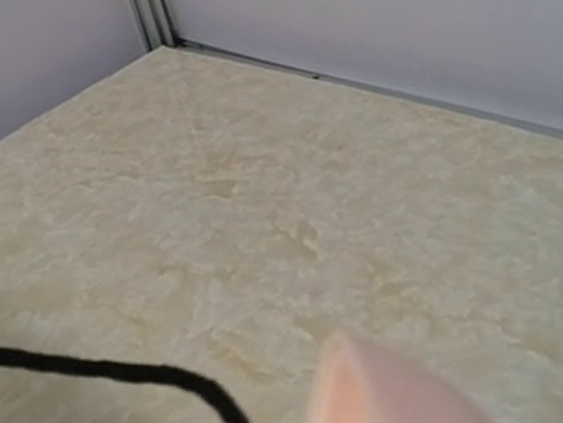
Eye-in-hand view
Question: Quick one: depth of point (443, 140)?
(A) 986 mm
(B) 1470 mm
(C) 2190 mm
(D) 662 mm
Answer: (D)

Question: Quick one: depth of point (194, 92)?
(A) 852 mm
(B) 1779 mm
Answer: (A)

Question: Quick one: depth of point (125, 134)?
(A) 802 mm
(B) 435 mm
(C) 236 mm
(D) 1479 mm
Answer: (A)

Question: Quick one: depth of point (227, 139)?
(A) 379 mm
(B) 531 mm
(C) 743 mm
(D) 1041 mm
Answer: (C)

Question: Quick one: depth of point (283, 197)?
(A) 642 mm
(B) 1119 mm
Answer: (A)

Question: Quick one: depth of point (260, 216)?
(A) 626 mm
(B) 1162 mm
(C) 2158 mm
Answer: (A)

